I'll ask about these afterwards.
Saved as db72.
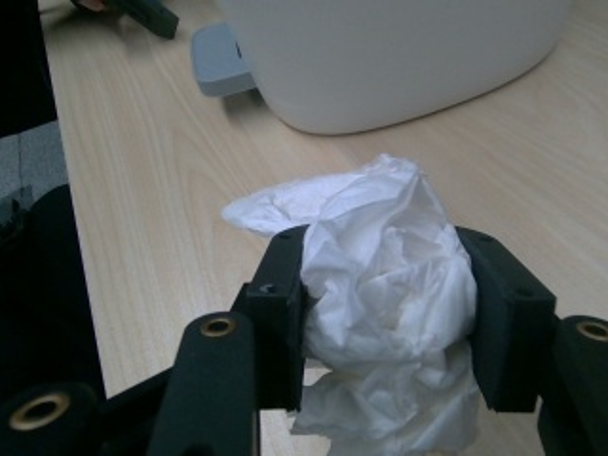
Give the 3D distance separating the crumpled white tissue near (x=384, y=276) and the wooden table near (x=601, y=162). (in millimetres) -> ~155 millimetres
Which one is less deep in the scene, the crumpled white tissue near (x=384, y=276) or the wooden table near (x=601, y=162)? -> the crumpled white tissue
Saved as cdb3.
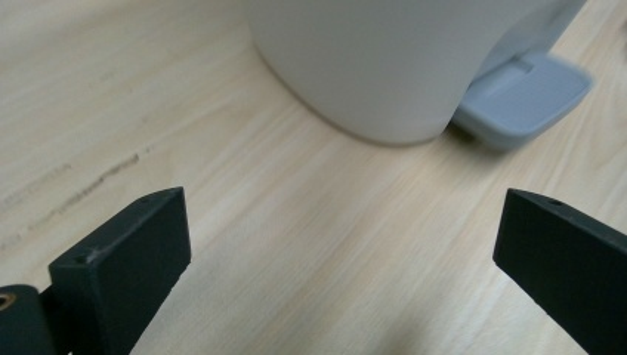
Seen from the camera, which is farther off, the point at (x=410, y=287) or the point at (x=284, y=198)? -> the point at (x=284, y=198)
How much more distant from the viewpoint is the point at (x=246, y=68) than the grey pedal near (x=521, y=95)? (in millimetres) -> ~62 millimetres
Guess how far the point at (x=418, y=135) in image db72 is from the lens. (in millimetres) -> ~209 millimetres
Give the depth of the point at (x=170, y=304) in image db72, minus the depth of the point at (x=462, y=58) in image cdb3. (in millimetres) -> 53 millimetres
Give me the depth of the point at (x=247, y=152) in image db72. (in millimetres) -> ~232 millimetres
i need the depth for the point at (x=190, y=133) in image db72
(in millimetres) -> ~253 millimetres
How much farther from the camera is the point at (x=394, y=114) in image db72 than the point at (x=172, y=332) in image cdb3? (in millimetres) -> 77 millimetres
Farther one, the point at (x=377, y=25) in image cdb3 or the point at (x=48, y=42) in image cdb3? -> the point at (x=48, y=42) in image cdb3
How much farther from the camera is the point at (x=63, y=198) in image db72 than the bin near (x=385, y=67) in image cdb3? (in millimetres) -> 215 millimetres
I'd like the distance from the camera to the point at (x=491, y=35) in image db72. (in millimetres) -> ~185 millimetres
